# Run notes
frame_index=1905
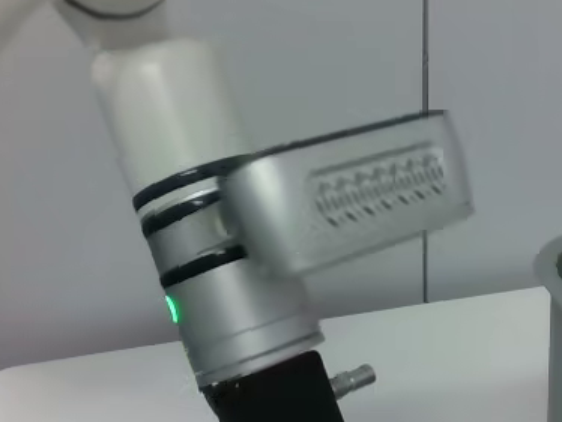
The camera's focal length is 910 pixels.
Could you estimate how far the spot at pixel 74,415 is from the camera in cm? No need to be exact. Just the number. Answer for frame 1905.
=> 66
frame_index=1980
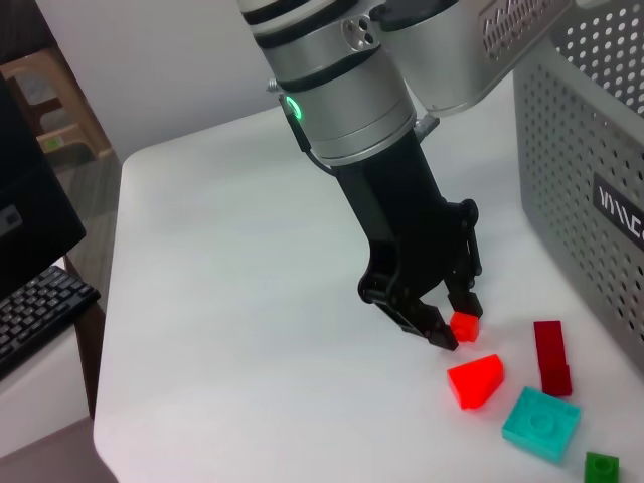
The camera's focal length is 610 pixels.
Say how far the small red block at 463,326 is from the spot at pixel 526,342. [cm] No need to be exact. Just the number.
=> 4
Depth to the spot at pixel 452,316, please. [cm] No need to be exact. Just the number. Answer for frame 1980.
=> 40
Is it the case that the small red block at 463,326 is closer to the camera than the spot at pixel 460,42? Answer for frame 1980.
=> nope
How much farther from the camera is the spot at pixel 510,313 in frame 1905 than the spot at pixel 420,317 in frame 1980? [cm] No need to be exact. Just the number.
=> 38
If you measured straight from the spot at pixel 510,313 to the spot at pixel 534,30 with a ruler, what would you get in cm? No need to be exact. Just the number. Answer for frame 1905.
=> 22
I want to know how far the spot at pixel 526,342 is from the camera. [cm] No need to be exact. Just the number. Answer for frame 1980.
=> 38
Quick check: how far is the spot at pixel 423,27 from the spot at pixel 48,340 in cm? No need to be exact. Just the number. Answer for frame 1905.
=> 39
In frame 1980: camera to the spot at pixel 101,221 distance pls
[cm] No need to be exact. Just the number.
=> 206
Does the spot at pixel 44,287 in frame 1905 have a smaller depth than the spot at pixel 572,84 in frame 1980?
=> nope
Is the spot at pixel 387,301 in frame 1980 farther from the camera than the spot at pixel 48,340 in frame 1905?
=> nope
